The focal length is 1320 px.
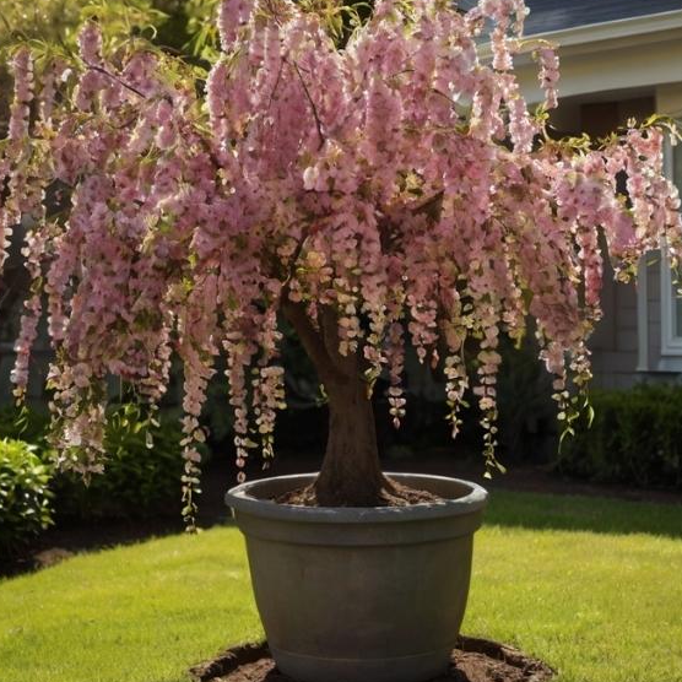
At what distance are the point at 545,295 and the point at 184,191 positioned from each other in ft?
4.18

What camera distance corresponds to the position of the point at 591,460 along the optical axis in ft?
33.2

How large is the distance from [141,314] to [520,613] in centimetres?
262

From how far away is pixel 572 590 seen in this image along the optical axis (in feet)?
21.4

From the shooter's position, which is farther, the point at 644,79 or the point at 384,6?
the point at 644,79

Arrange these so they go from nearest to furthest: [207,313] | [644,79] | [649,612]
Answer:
[207,313] < [649,612] < [644,79]

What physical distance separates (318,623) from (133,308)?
133cm

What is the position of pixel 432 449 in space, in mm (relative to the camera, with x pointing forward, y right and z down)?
(11816, 814, 966)

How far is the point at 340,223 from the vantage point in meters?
4.37

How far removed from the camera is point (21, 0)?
9486 millimetres

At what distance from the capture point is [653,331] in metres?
10.9

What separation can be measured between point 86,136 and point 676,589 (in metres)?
3.61

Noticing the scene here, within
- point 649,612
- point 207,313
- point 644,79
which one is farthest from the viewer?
point 644,79

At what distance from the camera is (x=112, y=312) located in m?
4.43

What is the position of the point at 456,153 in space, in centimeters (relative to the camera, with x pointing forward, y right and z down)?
(446, 39, -63)

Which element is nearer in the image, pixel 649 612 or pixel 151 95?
pixel 151 95

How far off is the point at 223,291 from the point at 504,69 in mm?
1337

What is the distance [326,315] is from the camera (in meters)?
5.04

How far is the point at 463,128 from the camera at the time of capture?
458 centimetres

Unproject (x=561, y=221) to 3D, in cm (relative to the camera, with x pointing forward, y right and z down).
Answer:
(455, 76, -41)

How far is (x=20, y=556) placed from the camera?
794 centimetres

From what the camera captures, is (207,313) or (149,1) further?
(149,1)

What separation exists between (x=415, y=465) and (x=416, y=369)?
161 cm
